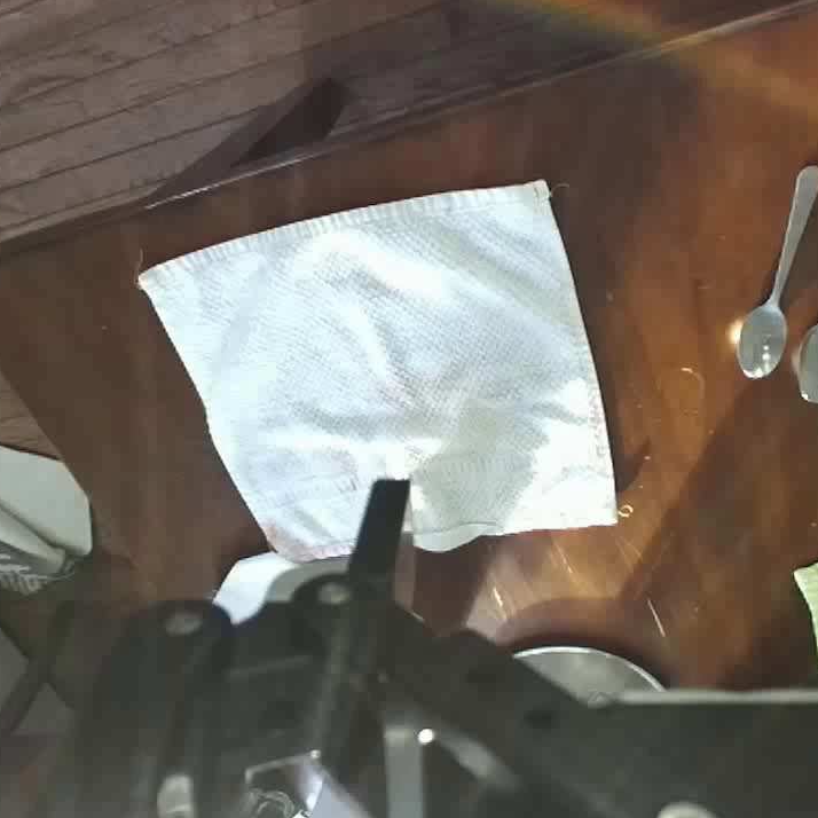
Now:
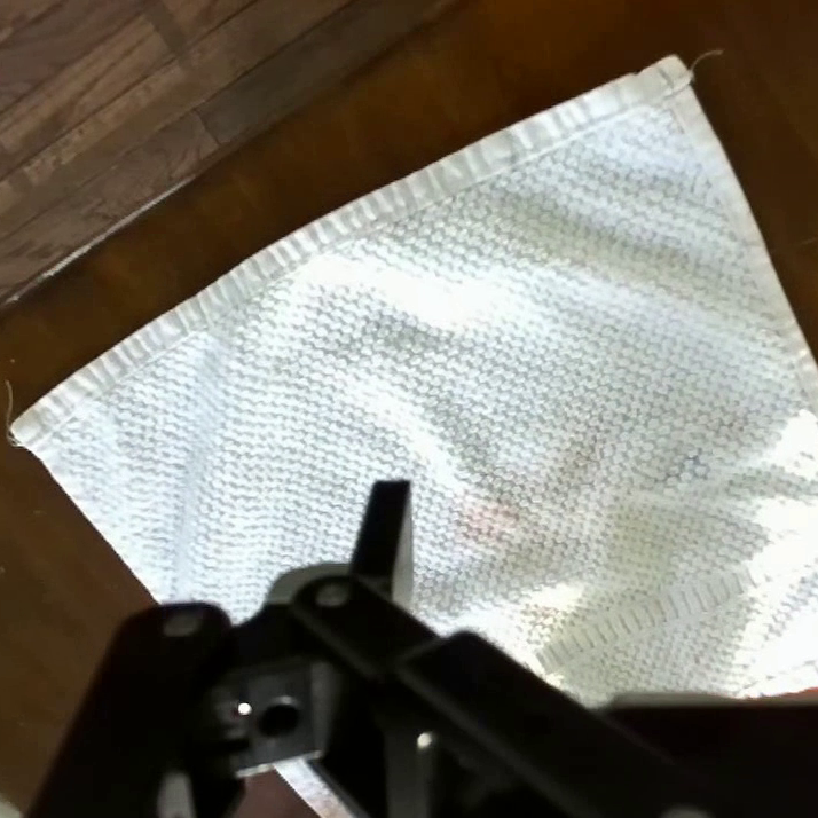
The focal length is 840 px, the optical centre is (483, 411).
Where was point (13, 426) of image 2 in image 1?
[139, 276]
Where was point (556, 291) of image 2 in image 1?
[458, 283]
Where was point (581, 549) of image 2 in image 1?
[445, 422]
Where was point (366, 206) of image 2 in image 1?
[364, 213]
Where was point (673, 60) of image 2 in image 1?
[542, 183]
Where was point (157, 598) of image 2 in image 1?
[199, 389]
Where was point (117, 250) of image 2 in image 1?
[221, 197]
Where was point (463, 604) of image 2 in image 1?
[373, 435]
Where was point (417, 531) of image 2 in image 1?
[356, 389]
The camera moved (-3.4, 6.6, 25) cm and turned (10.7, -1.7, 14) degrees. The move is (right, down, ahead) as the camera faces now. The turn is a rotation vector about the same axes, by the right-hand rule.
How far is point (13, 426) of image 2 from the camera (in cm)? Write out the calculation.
Match in image 1: (139, 276)
Lens distortion: small
With the camera's turn undone = (139, 276) rotated by (-10.7, 1.7, -14) degrees = (166, 516)
Parallax in x = 166 - 13 = 153 px
Pixels from centre = 166 - 483 = -317 px
Depth = (focal length × move right - pixels from centre × move ahead) / parallax = (840 × (-3.4) - (-317) × 25) / 153 = (-2856 - (-7925)) / 153 = 5069 / 153 = 33.1 cm
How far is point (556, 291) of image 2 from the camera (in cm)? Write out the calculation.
Match in image 1: (458, 283)
Lens distortion: small
With the camera's turn undone = (458, 283) rotated by (-10.7, 1.7, -14) degrees = (472, 446)
Parallax in y = 446 - 291 = 155 px
Pixels from centre = 446 - 411 = 35 px
Depth = (focal length × move down - pixels from centre × move ahead) / parallax = (840 × 6.6 - 35 × 25) / 155 = (5544 - 875) / 155 = 4669 / 155 = 30.1 cm
